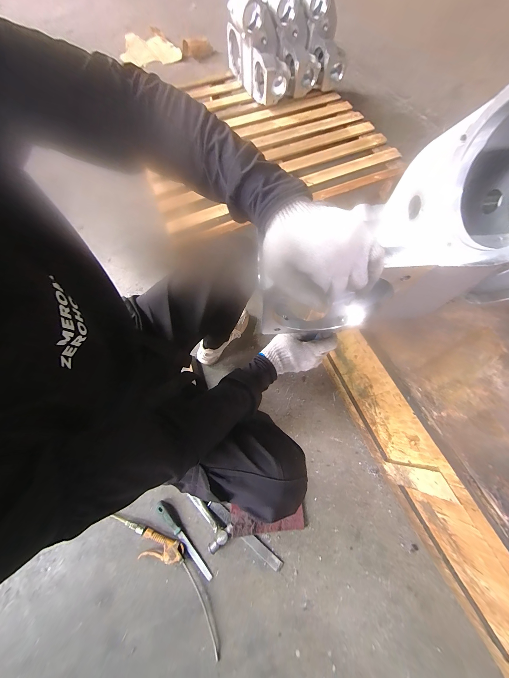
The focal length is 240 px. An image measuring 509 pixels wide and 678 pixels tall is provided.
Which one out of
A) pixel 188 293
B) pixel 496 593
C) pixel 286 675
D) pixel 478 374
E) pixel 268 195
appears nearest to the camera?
pixel 268 195

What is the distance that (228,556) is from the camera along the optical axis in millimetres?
721

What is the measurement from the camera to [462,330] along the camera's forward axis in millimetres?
429

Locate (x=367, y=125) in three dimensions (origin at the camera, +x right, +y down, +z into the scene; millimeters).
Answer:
(541, -1026, 1161)

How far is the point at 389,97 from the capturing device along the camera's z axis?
1.485 metres

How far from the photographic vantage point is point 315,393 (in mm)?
888

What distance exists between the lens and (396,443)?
676 mm

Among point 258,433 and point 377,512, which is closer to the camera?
point 258,433

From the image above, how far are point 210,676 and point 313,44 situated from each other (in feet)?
7.814

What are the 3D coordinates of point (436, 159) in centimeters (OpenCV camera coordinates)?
(18.7, -18.6, 25.0)

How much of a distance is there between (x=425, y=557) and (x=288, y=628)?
446mm

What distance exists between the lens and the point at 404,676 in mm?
653

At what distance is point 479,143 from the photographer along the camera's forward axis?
21.6 centimetres

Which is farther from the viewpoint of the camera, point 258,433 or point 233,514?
point 233,514

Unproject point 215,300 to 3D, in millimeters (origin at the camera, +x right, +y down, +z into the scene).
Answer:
(-188, -188, 1179)

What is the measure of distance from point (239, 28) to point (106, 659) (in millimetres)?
2287

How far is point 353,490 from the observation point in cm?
78.3

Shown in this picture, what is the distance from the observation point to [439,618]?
68.2 centimetres

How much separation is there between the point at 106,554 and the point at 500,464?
3.255ft

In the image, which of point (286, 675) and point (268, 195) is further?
point (286, 675)

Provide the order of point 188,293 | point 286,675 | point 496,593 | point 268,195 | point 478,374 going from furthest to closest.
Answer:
point 188,293 > point 286,675 > point 496,593 > point 478,374 > point 268,195

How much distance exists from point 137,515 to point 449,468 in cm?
84.2

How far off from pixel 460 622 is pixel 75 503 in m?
1.083
